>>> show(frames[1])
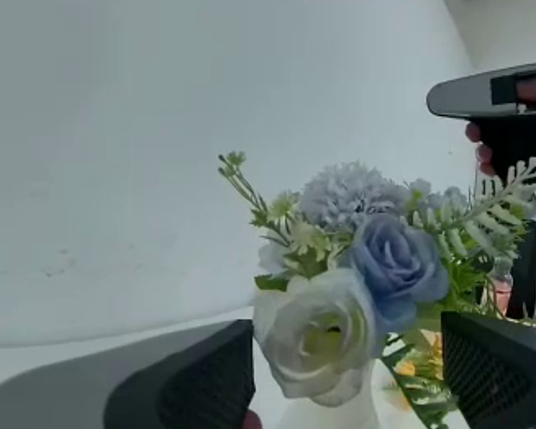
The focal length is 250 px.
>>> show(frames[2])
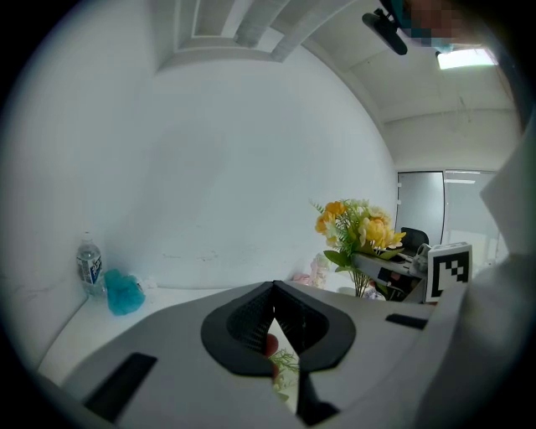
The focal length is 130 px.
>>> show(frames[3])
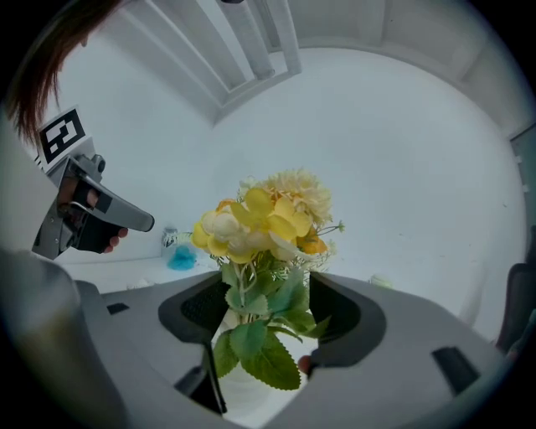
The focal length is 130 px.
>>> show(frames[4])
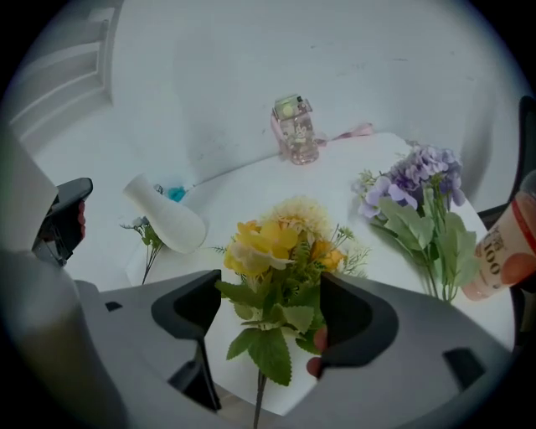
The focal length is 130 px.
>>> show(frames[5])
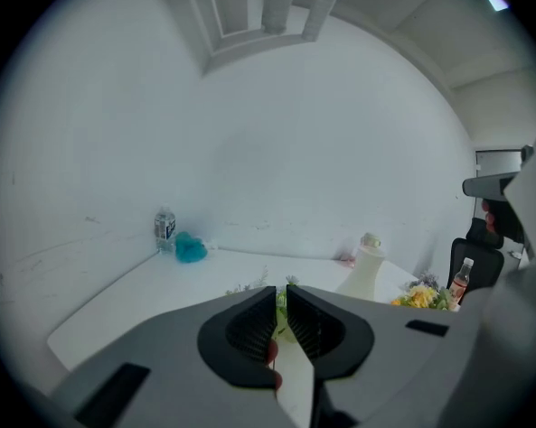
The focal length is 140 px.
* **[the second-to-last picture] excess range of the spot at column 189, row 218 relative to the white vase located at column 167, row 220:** 3.9 cm.
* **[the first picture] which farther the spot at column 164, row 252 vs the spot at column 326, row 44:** The spot at column 326, row 44.
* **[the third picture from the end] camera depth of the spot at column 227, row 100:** 70.4 cm.
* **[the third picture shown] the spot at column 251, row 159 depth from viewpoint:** 56.7 cm.
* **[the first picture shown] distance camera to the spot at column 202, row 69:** 44.6 cm.
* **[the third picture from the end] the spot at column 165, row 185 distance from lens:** 50.8 cm.
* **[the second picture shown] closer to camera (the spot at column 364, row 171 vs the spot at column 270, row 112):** The spot at column 270, row 112.
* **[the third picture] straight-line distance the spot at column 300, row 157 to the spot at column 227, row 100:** 73.2 cm.
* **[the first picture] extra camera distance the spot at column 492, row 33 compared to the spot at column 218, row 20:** 101.5 cm.
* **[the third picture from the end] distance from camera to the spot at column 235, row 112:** 65.9 cm.
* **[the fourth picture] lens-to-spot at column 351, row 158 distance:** 27.2 cm.
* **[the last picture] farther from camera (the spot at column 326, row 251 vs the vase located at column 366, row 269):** The spot at column 326, row 251.
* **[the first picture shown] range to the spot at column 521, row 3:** 110.4 cm.
